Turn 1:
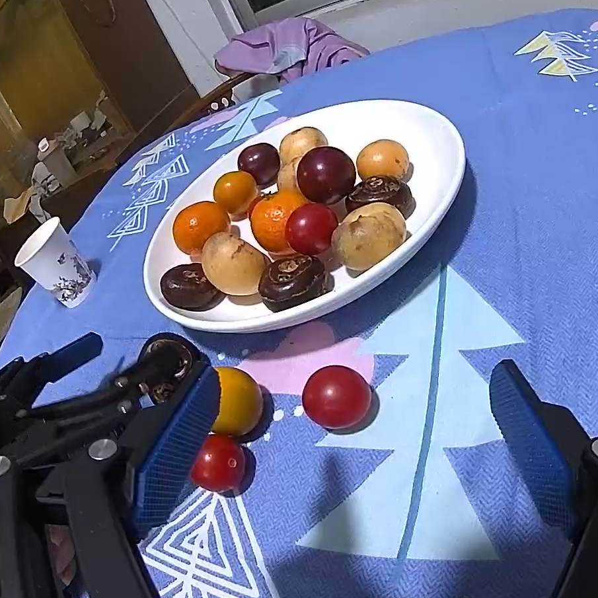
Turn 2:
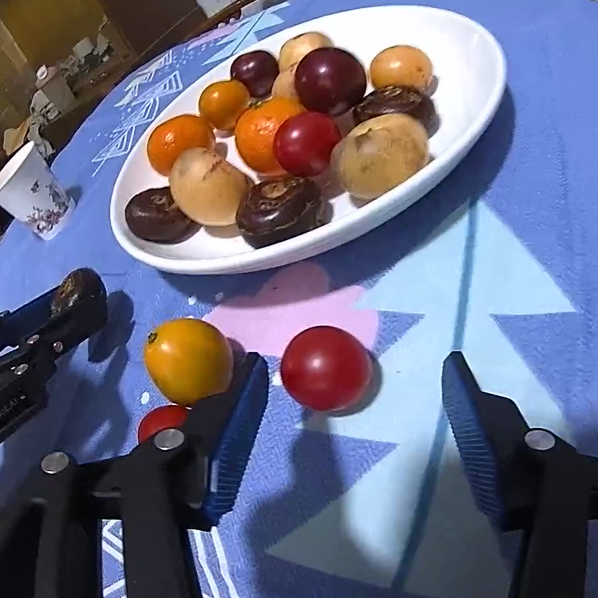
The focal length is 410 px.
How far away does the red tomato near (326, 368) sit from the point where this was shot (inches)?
5.1
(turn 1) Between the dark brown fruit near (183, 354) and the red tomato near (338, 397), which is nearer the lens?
red tomato
